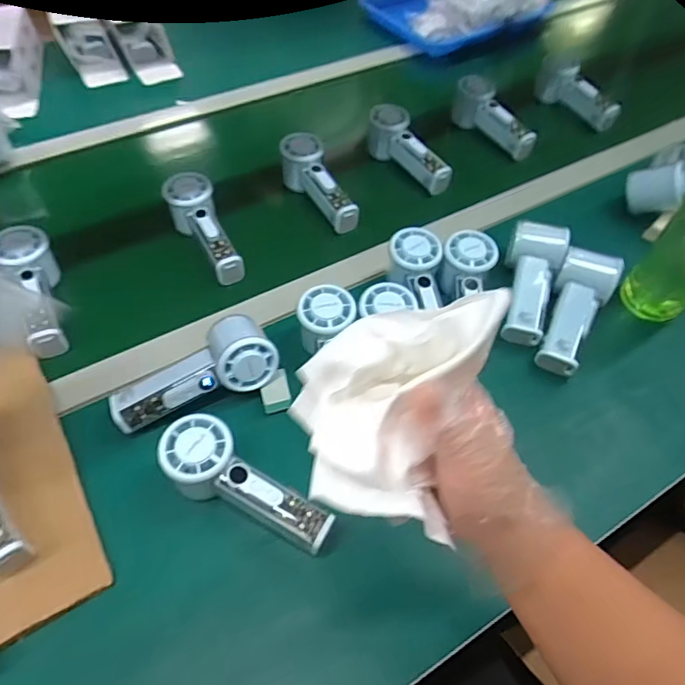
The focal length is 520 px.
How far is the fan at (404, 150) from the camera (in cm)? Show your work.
Edges: (372, 107), (440, 194)
True span ≈ 15.2 cm
Apparent span = sqrt((440 - 372)^2 + (194 - 107)^2) = 110 px
Distance from the camera = focal length * true span / apparent span = 520 * 15.2 / 110 = 71.9 cm
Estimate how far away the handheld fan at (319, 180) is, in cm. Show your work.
Edges: (286, 136), (343, 234)
True span ≈ 14.8 cm
Apparent span = sqrt((343 - 286)^2 + (234 - 136)^2) = 113 px
Distance from the camera = focal length * true span / apparent span = 520 * 14.8 / 113 = 68.1 cm
